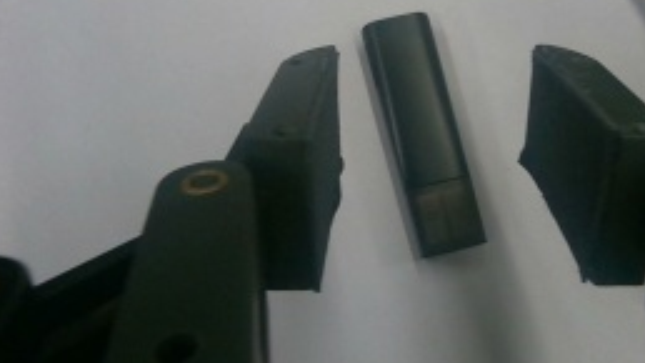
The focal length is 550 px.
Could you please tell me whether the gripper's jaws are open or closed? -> Open
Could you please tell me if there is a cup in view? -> No, there is no cup in view.
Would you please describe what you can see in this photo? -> A small, dark, stick-shaped object lies on a plain, pale surface. The two dark jaws of a gripper are spread apart on either side of it, with part of the gripper's linkage visible at the lower left.
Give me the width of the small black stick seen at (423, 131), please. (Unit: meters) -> 0.016 m
